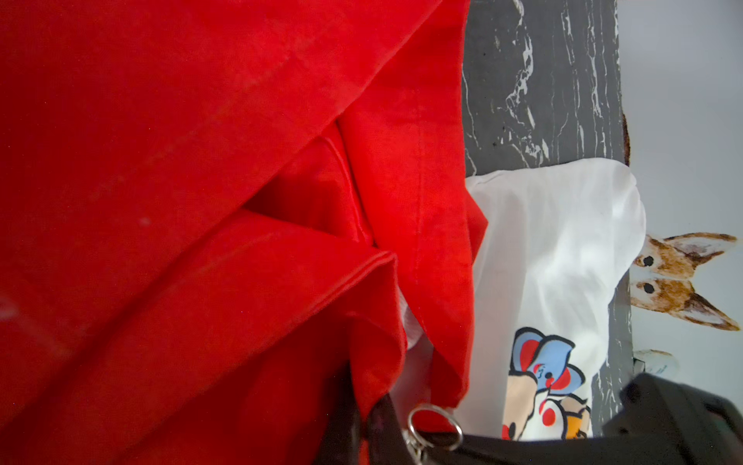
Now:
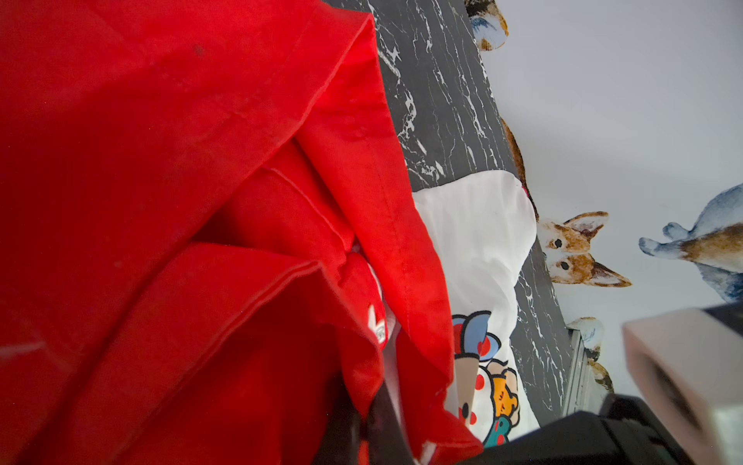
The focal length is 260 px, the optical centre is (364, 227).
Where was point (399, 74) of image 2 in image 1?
[523, 12]
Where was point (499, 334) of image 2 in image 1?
[584, 369]
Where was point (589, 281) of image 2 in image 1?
[678, 312]
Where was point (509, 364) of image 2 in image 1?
[587, 402]
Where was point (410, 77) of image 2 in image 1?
[534, 18]
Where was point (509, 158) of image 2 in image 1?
[620, 148]
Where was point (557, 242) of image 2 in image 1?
[648, 259]
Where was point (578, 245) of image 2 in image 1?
[676, 269]
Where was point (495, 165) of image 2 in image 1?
[603, 155]
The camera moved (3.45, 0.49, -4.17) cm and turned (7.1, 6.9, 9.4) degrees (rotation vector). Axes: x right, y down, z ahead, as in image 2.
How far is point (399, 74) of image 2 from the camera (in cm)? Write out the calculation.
In image 1: (523, 12)
Lens distortion: small, but non-square pixels can throw off triangulation
Depth ~ 26.8 cm
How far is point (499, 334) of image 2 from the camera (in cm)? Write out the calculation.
In image 1: (584, 369)
Lens distortion: small, but non-square pixels can throw off triangulation
Depth ~ 24.7 cm
